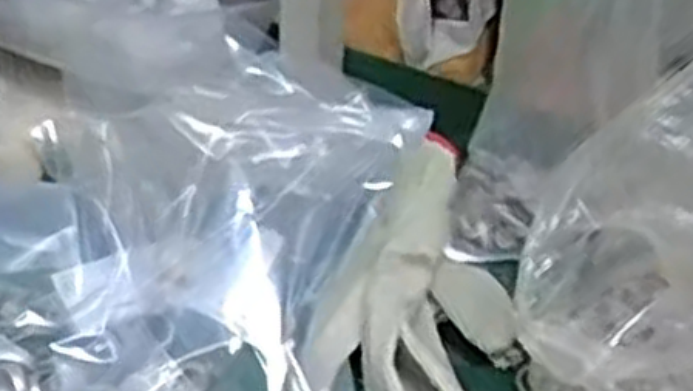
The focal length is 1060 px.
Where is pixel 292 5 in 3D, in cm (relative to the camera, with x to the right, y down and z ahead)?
(-3.1, -11.1, 63.6)

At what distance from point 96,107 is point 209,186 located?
0.369ft

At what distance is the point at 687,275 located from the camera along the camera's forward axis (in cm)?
46.4

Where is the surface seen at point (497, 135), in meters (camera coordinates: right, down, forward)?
(0.087, -0.034, 0.611)

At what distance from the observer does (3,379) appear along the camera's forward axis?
52.6 cm

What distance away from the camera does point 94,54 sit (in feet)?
2.149

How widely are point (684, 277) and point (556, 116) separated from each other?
138 mm

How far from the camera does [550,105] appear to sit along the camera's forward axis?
57.5 centimetres

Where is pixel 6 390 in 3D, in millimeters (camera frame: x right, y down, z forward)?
(-168, 96, 526)

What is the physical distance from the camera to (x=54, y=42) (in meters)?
0.655

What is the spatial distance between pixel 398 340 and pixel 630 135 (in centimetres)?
15.5

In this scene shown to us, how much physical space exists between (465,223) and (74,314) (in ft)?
0.734

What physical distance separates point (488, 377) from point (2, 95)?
14.38 inches

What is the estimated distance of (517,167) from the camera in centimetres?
60.8

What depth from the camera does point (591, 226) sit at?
1.481 feet

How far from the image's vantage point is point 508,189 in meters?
0.614

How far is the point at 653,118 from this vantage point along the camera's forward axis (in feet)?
1.434
